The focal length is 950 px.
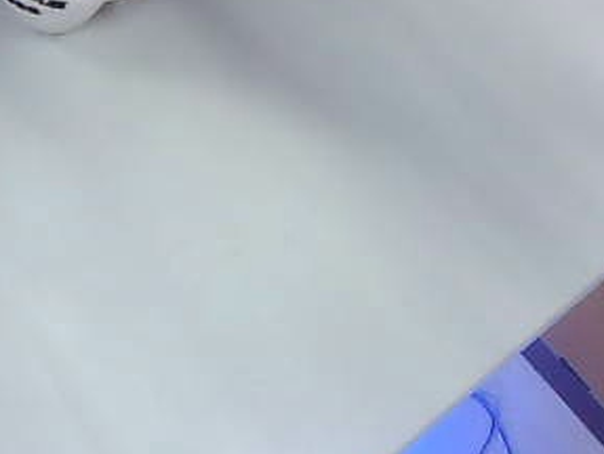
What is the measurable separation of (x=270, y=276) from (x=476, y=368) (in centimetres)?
8.1

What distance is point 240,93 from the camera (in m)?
0.381

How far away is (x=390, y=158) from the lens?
0.385m

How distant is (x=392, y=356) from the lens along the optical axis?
1.116 ft

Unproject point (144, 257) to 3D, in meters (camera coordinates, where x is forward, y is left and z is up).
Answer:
(0.333, 0.056, -0.011)

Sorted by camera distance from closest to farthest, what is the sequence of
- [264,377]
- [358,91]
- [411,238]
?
[264,377], [411,238], [358,91]

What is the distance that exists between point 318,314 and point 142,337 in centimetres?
6.4

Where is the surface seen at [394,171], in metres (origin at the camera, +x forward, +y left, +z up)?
(0.382, -0.036, 0.022)

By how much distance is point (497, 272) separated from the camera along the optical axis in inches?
14.59

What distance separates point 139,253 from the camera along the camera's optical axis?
33.3 centimetres

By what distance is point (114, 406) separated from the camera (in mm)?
303

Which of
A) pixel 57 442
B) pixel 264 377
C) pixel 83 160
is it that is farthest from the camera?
pixel 83 160

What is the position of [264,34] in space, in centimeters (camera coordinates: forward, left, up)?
(39.9, 1.6, 8.0)

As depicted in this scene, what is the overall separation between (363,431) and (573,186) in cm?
14.9

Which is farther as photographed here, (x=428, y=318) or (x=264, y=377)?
(x=428, y=318)

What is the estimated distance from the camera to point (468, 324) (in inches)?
14.00

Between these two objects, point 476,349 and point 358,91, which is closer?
point 476,349

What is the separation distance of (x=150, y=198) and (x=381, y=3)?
15.1cm

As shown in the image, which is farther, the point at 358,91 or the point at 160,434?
the point at 358,91

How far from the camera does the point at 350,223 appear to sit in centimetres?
36.4

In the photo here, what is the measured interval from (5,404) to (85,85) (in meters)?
0.131

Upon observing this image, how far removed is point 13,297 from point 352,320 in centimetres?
11.9

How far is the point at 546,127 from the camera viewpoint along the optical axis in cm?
41.5
